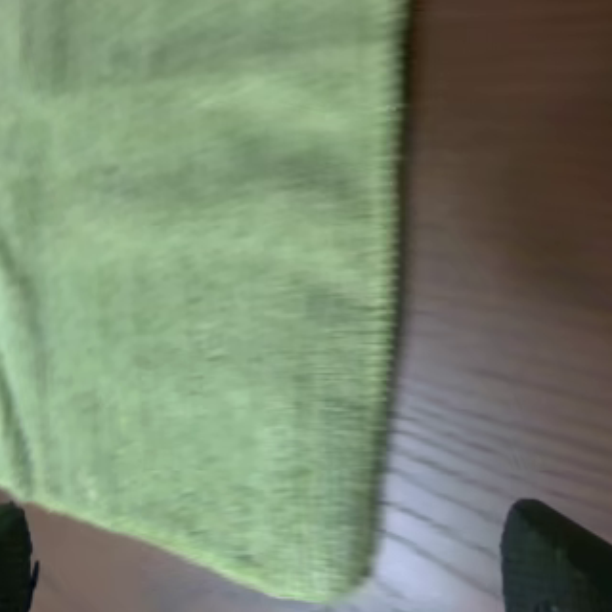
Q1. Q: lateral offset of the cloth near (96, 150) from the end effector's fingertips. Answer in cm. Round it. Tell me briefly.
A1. 5 centimetres to the left.

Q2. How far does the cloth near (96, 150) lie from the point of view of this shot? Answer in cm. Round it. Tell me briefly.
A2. The camera is 20 centimetres from the cloth near (96, 150).

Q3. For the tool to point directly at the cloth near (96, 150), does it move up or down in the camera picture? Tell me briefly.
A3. Shift up.

